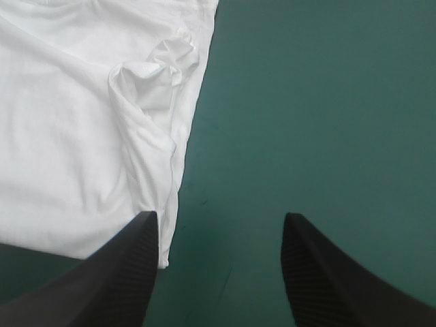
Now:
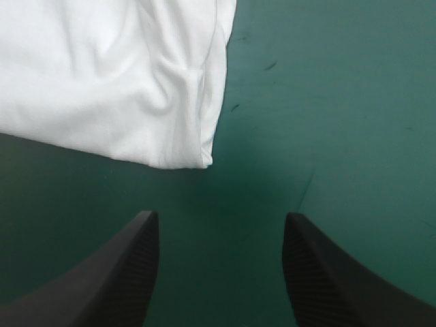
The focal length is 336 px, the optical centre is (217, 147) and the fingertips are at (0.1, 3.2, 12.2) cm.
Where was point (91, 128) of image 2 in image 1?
[93, 245]
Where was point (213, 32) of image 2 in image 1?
[171, 186]
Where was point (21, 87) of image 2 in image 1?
[50, 221]
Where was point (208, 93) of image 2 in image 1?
[166, 220]
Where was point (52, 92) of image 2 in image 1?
[69, 224]
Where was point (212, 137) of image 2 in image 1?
[168, 247]
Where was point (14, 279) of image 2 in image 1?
out of view
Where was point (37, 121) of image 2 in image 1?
[59, 242]
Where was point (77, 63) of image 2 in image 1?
[86, 205]
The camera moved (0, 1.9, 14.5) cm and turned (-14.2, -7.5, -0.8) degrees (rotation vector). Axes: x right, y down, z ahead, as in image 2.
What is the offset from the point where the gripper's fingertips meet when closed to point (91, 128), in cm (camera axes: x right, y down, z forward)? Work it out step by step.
Match in image 1: (93, 245)
Lens distortion: small
Without the rotation = (93, 245) rotated by (14.2, 7.5, 0.8) degrees = (144, 156)
Disparity in x = 144 − 91 = 53 px
Pixels from centre = 144 − 217 = -73 px
Depth = (focal length × move right − pixels from centre × move ahead) / disparity = (336 × 0 − (-73) × 14.5) / 53 = (0 − (-1058.5)) / 53 = 1058.5 / 53 = 20.0 cm
Right of the camera = (x − centre x) × depth / focal length = (91 − 217) × 20.0 / 336 = -7.5 cm
Down from the camera = (y − centre y) × depth / focal length = (128 − 147) × 20.0 / 336 = -1.1 cm
From the fingertips = (right, down, depth) − fingertips = (-7.5, -1.1, 20.0) − (0.1, 3.2, 12.2) = (-7.6, -4.3, 7.8) cm
If I closed now, would that point be between the fingertips? no
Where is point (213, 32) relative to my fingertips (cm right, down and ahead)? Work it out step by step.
Match in image 1: (171, 186)
Lens distortion: small
Without the rotation = (171, 186) rotated by (14.2, 7.5, 0.8) degrees = (215, 102)
Disparity in y = 102 − 32 = 70 px
Pixels from centre = 102 − 147 = -45 px
Depth = (focal length × move down − pixels from centre × move ahead) / disparity = (336 × 1.9 − (-45) × 14.5) / 70 = (638.4 − (-652.5)) / 70 = 1290.9 / 70 = 18.4 cm
Right of the camera = (x − centre x) × depth / focal length = (213 − 217) × 18.4 / 336 = -0.2 cm
Down from the camera = (y − centre y) × depth / focal length = (32 − 147) × 18.4 / 336 = -6.3 cm
From the fingertips = (right, down, depth) − fingertips = (-0.2, -6.3, 18.4) − (0.1, 3.2, 12.2) = (-0.3, -9.5, 6.2) cm
If I closed now, would that point be between the fingertips? no
